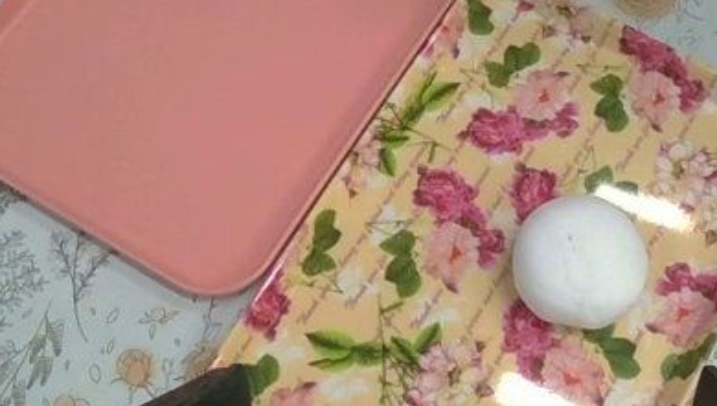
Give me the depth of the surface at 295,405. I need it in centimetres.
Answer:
Approx. 40.1 centimetres
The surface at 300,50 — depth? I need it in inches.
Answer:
Approx. 18.8 inches
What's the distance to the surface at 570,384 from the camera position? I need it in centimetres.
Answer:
Approx. 38.5 centimetres
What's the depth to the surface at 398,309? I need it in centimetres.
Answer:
Approx. 41.1 centimetres
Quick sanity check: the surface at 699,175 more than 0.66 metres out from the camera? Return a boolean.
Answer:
False
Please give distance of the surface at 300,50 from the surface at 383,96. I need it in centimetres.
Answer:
Approx. 6.2 centimetres
